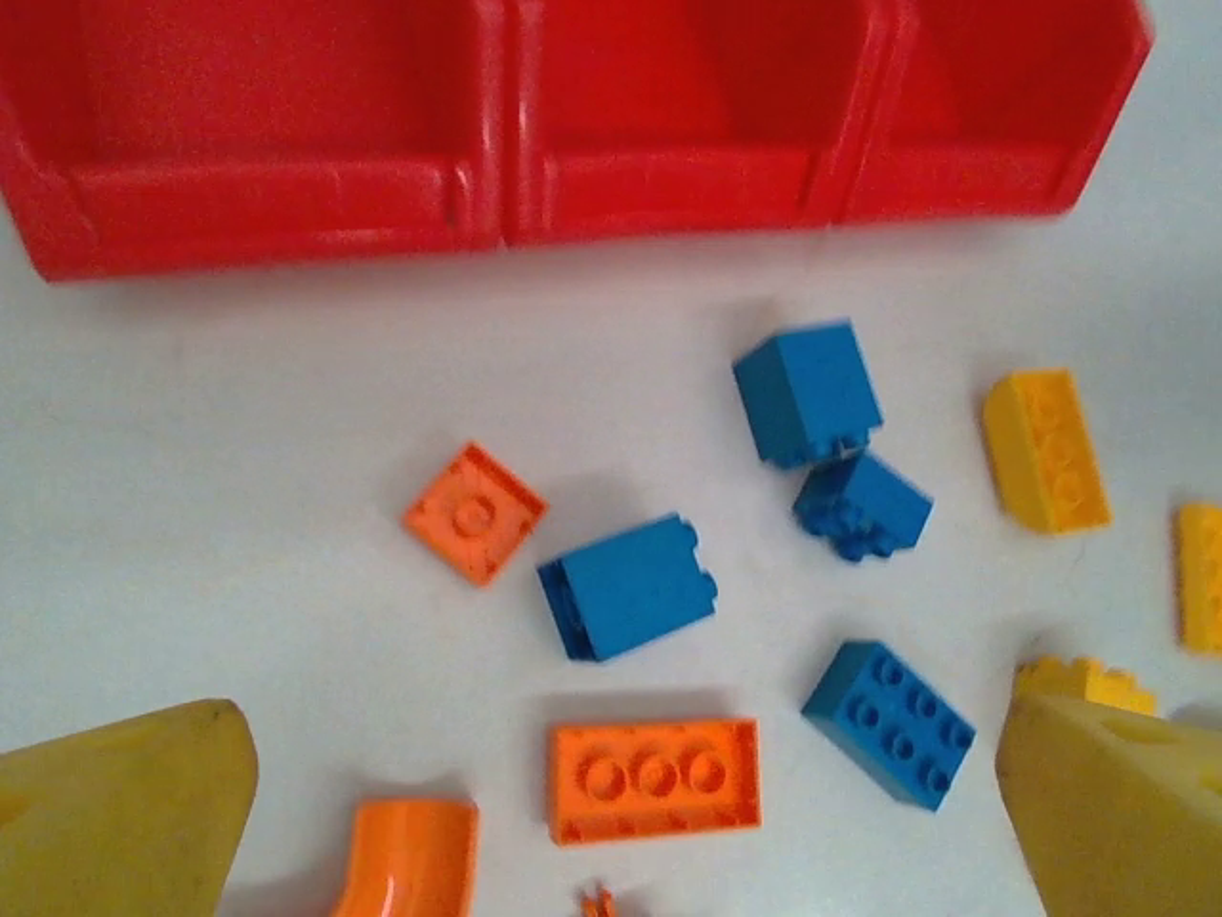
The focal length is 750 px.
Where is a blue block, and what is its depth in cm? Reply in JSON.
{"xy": [631, 587], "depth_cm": 21.1}
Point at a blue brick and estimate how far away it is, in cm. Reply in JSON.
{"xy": [871, 705], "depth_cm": 23.7}
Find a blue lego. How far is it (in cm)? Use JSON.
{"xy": [854, 501], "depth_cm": 24.1}
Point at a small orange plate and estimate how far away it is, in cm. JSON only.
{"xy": [478, 511], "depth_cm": 22.7}
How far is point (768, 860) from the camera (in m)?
0.237
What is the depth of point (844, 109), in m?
0.243
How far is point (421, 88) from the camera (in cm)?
25.6
